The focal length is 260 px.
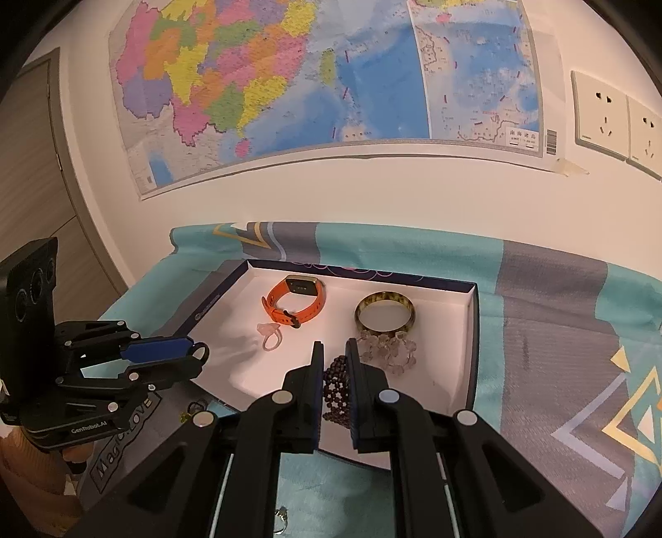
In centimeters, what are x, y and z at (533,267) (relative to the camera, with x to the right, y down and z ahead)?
(24.4, -2.3, 23.8)

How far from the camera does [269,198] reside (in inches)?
15.09

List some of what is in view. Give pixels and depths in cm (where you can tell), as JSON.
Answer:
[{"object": "map", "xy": [289, 83], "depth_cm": 24.6}, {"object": "dark purple beaded bracelet", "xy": [336, 389]}, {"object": "small silver ring", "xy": [282, 517]}]

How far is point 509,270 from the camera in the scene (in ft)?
0.840

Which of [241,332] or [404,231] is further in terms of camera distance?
[404,231]

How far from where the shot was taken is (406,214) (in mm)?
305

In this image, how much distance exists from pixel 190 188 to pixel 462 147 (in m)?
0.505

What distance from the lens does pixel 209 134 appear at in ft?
1.130

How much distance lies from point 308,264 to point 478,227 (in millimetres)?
216

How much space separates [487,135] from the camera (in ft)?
0.655

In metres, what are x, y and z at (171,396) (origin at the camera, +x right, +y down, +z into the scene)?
(-0.176, 0.121, 0.217)

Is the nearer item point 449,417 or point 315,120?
point 449,417

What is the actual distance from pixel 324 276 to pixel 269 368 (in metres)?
0.126

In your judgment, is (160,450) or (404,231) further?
(404,231)

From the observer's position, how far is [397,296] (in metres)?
0.266

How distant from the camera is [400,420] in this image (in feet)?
0.219

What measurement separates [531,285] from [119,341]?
1.408 ft

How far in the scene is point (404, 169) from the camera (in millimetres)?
270
